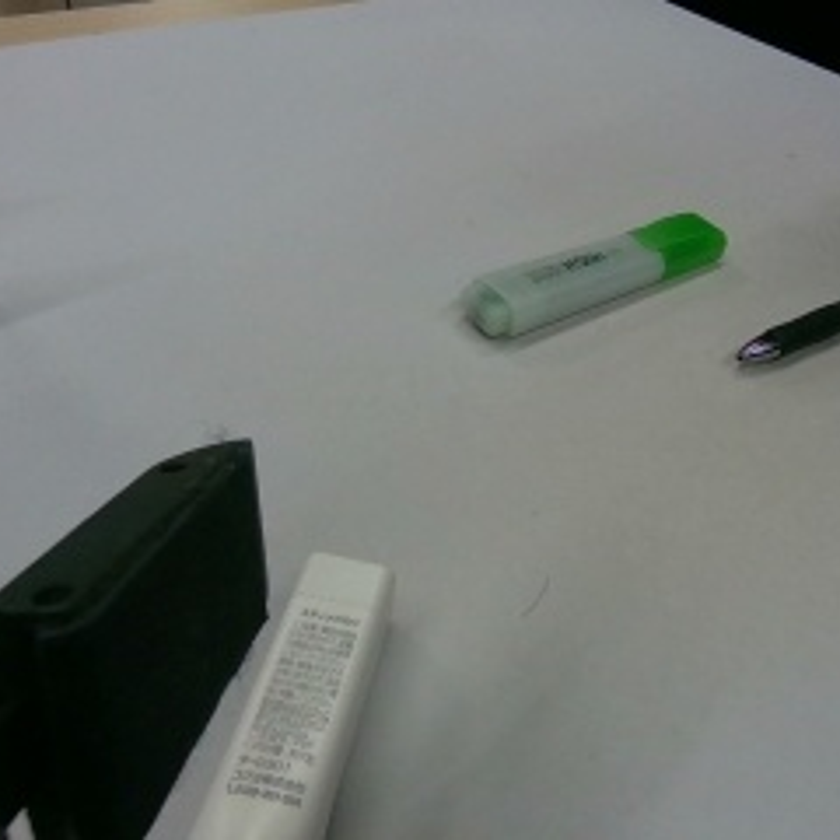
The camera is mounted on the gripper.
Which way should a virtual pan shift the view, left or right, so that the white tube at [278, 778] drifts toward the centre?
Left
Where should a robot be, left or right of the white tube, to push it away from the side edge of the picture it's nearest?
Left
